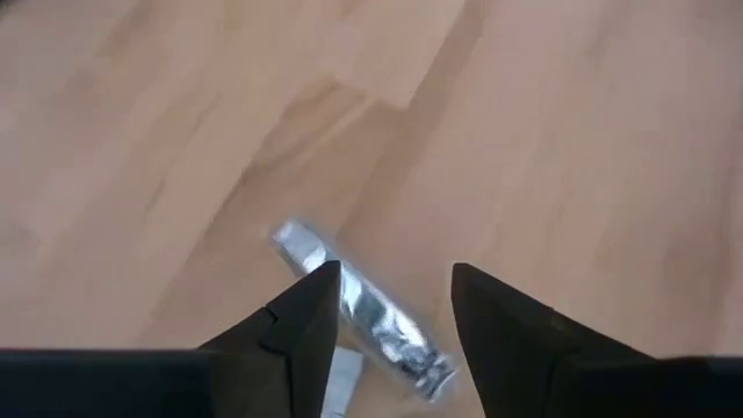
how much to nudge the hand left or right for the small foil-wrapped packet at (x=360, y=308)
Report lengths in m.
left 0.013
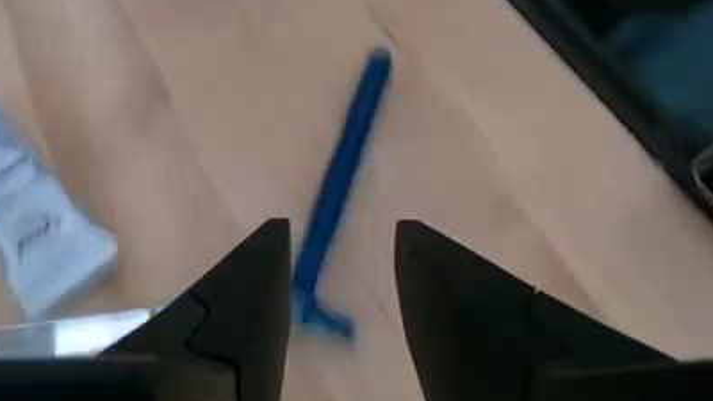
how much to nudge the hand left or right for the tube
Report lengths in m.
left 0.107
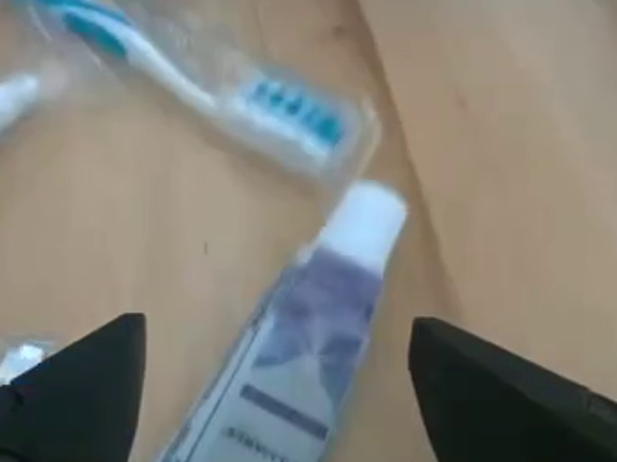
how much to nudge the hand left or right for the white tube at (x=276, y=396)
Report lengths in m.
left 0.002
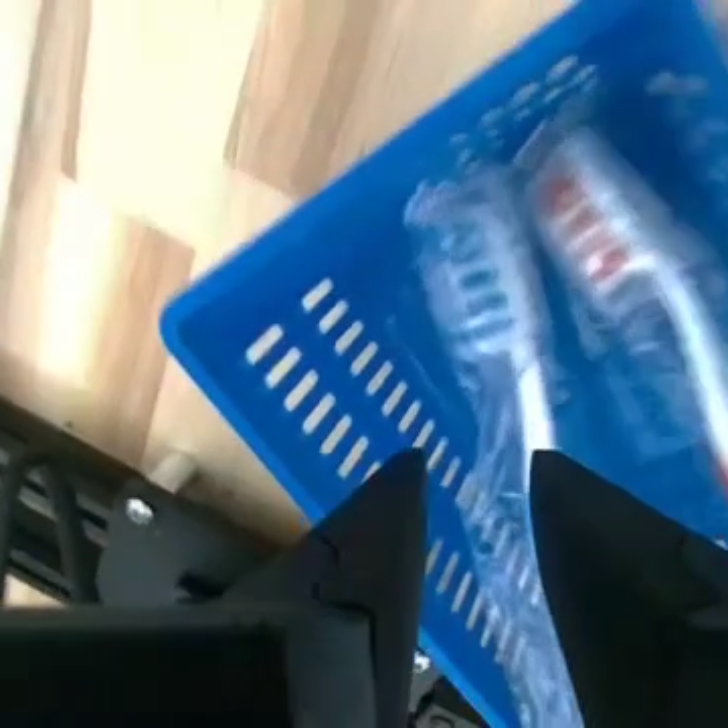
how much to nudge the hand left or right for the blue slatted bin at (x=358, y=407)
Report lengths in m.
left 0.026
